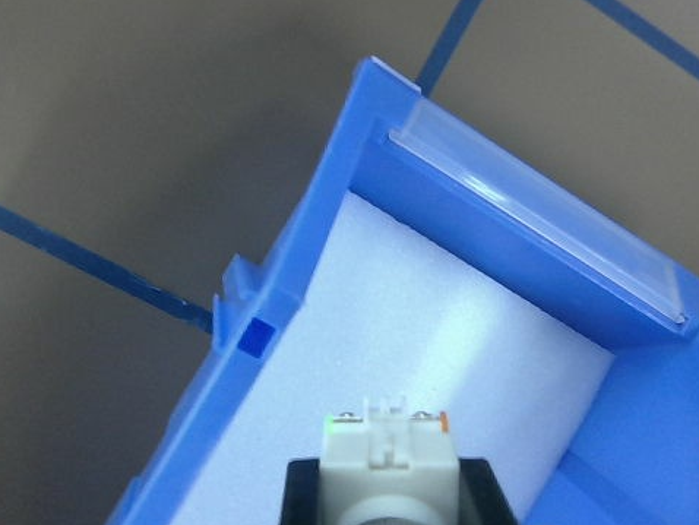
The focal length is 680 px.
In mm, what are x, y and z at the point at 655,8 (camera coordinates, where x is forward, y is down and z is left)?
(355, -134, -161)

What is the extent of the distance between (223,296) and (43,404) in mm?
99

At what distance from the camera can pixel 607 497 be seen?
1.047 feet

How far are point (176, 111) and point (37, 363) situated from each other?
0.14 meters

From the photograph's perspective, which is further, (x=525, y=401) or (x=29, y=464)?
(x=525, y=401)

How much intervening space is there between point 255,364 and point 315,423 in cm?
14.2

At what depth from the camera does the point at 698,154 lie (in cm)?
37.1

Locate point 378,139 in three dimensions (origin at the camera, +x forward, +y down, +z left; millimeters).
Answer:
(267, -49, -11)

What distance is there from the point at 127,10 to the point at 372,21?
115 millimetres

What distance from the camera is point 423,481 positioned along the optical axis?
0.15 m

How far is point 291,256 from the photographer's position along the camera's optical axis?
0.21 metres

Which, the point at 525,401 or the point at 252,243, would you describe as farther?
the point at 525,401

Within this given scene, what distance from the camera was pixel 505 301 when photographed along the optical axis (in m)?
0.35

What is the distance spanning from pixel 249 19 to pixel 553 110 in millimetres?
161

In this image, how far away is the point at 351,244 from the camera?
329 mm

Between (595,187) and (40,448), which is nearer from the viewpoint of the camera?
(40,448)

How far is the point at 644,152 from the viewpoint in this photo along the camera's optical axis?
36.4 centimetres

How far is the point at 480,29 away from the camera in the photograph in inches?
13.33

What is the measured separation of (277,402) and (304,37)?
178mm

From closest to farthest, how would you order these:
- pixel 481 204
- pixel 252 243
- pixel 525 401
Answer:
pixel 481 204
pixel 252 243
pixel 525 401

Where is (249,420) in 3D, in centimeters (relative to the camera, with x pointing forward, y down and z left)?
(32.9, 7.7, 4.9)

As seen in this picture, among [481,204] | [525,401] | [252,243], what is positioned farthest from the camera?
[525,401]

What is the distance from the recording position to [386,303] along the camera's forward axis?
0.34m
